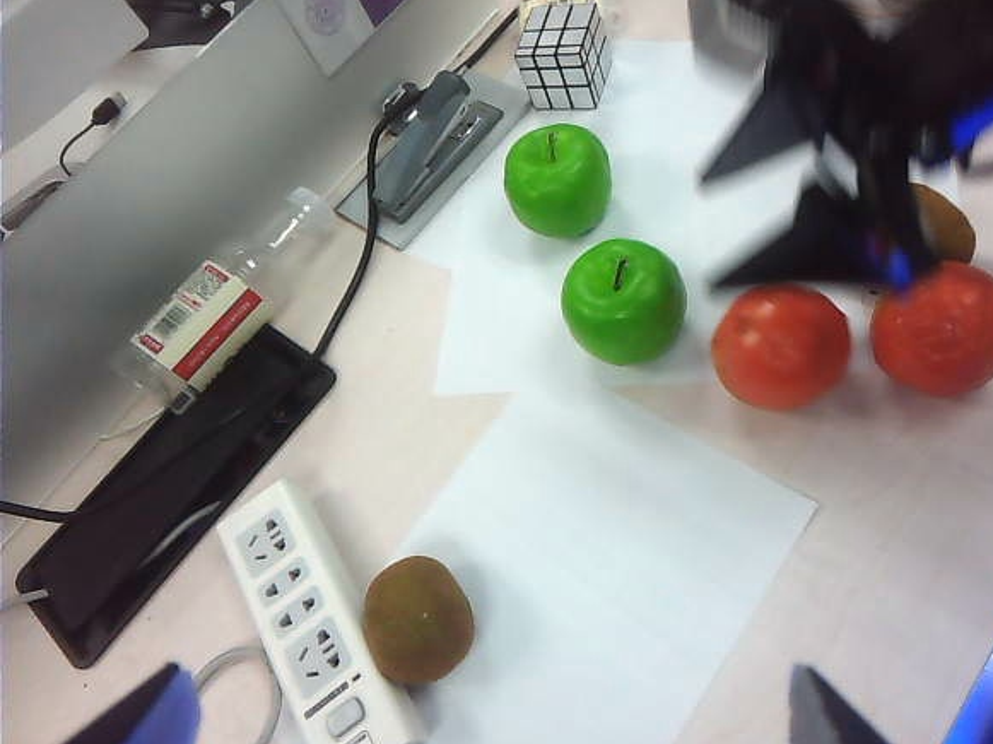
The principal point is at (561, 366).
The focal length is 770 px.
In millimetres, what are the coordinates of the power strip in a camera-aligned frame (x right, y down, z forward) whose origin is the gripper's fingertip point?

(-103, 159, 338)

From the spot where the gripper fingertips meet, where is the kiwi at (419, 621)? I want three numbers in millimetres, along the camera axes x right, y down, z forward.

(-70, 104, 338)

